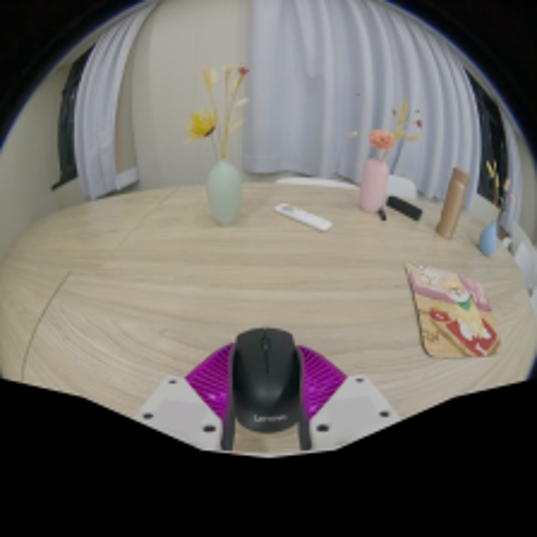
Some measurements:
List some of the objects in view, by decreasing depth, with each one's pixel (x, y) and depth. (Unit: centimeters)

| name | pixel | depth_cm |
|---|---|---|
| white chair | [399, 185] | 98.8 |
| black elongated object | [399, 204] | 54.1 |
| white remote control | [286, 209] | 47.7 |
| pink vase | [375, 176] | 44.3 |
| light green vase | [224, 188] | 36.6 |
| pink flower | [382, 140] | 36.3 |
| yellow flower | [202, 123] | 29.1 |

